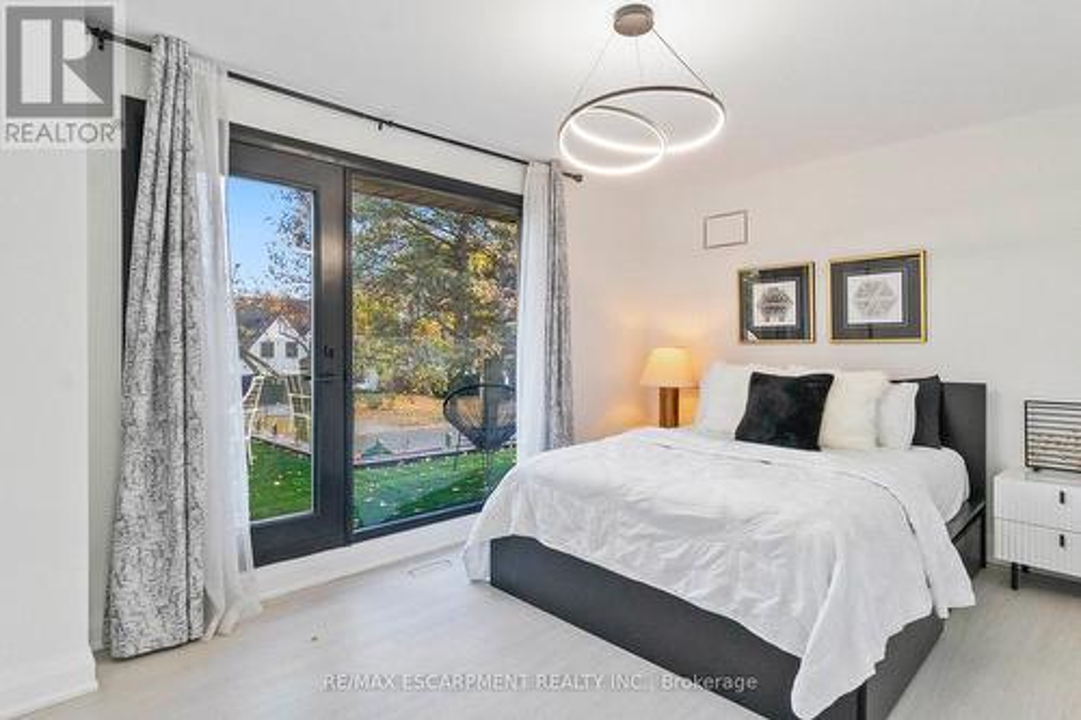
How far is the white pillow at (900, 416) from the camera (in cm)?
313.6
